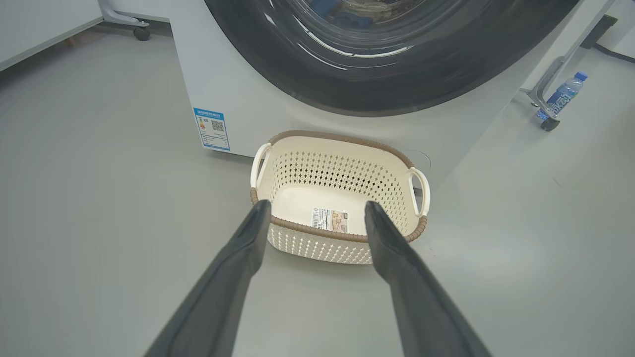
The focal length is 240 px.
Of the two, the spot at [100, 240] and the spot at [554, 133], which is closest to the camera?
The spot at [100, 240]
In terms of depth, which comes first from the camera: the spot at [114, 72] or the spot at [85, 194]?
The spot at [85, 194]
Quick one: depth of the spot at [396, 197]? Report lengths in centimeters.
Around 51 centimeters
depth of the spot at [541, 183]
Report lengths in centimeters.
Around 76 centimeters
How far away from the viewer does the spot at [486, 178] sit? Report lengths in centimeters.
Around 74 centimeters
